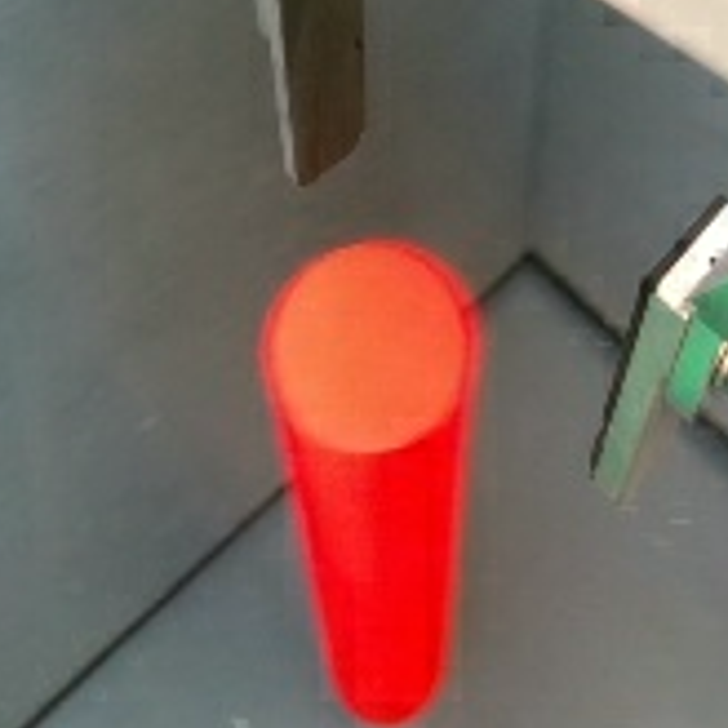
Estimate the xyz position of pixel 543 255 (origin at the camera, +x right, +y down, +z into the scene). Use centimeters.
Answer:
(9.9, -4.4, 37.8)

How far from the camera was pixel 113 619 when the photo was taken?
0.935 ft

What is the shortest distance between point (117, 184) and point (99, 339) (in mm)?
47

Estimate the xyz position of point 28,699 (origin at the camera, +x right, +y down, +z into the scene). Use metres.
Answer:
(-0.130, 0.098, 0.271)

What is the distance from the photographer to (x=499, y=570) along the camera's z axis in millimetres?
299

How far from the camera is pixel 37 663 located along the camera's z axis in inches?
10.75

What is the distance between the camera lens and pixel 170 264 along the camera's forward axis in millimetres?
294

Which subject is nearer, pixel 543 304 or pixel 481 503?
pixel 481 503

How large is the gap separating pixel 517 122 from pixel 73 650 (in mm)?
282

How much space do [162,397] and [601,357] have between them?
21.5 centimetres

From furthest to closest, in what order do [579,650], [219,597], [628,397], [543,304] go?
[543,304], [219,597], [579,650], [628,397]

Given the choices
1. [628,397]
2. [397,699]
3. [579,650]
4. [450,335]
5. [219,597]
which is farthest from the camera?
[219,597]

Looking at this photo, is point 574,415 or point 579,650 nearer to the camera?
point 579,650

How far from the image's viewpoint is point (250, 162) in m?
0.308

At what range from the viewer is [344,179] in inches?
12.88

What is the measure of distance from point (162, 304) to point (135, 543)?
0.244 ft

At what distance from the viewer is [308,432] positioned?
0.521 feet

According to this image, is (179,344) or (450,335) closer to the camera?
(450,335)

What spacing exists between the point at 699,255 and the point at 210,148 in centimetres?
23.0

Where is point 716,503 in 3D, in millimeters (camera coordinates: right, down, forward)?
(164, 49, 309)

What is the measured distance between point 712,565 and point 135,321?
25.9cm

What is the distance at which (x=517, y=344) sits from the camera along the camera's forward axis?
360 mm

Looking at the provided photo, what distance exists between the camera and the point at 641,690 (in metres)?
0.270
